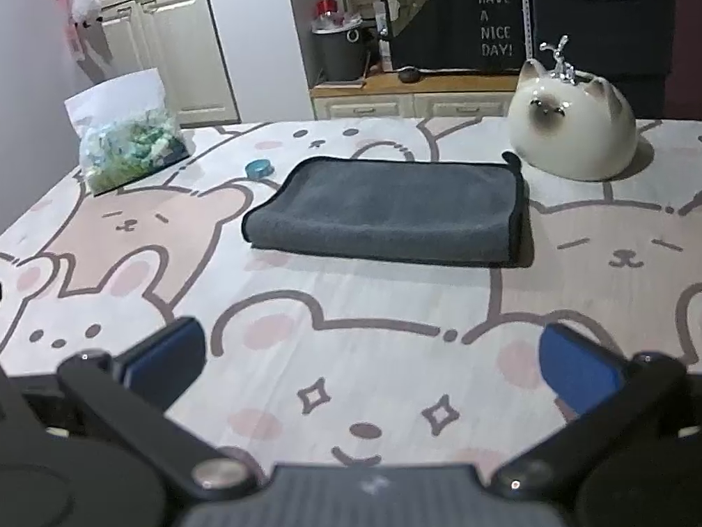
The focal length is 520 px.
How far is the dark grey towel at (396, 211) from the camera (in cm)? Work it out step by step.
Physical size ≈ 30.7 cm
Edge pixels: (246, 215), (525, 209)
Apparent size = √((525 − 246)² + (215 − 209)²) = 279 px
Distance from the camera = focal length × physical size ÷ apparent size = 520 × 30.7 ÷ 279 = 57.2 cm
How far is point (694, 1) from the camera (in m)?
1.523
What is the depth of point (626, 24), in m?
1.156
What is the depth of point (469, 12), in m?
2.138
